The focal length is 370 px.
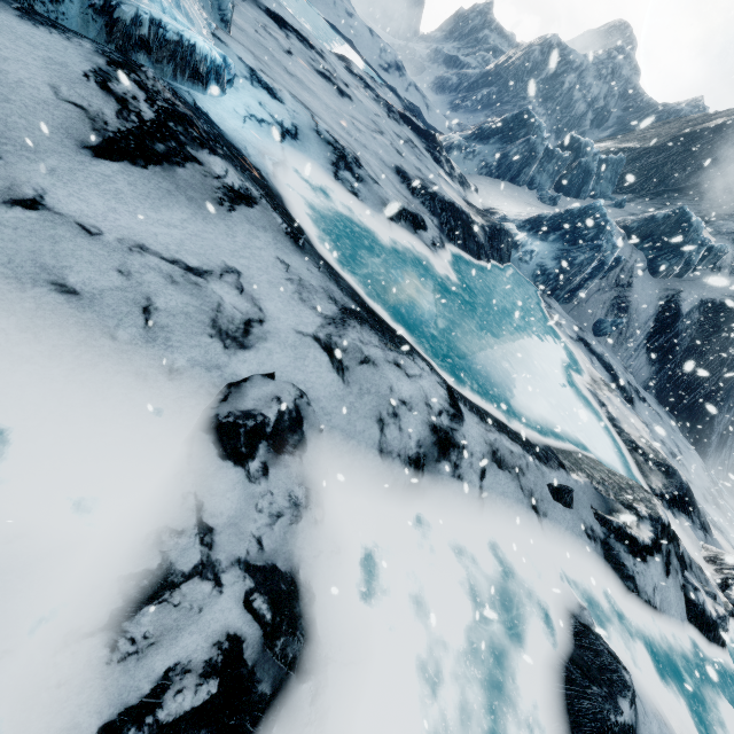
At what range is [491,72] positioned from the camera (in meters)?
69.3

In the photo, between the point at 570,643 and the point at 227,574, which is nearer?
the point at 227,574

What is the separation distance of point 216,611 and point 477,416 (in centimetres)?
518

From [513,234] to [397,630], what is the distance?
2218 centimetres

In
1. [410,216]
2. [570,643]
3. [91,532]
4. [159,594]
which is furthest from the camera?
[410,216]

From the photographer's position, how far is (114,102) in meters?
4.29

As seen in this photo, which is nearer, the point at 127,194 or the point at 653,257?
the point at 127,194

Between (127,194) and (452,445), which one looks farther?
(452,445)

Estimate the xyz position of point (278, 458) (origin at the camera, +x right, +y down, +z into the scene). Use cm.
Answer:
(-86, 88, 354)

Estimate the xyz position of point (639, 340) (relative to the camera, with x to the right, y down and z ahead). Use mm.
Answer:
(19772, -1956, 26641)

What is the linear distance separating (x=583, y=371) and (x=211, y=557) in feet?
62.2

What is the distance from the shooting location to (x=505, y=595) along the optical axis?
4.97 m

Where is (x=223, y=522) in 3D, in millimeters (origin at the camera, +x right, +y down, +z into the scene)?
(-1138, 1229, 2902)

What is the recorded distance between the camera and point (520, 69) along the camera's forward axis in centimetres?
6625

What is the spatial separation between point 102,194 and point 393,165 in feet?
44.5

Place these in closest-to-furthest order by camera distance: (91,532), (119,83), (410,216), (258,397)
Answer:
(91,532), (258,397), (119,83), (410,216)

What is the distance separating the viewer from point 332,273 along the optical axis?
6.30 metres

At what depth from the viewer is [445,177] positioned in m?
22.6

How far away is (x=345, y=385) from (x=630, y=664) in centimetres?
627

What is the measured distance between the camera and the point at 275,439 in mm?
3594

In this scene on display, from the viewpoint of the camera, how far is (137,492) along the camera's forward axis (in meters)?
2.88

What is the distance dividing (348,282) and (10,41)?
4.83 m

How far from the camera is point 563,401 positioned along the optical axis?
12.9 m
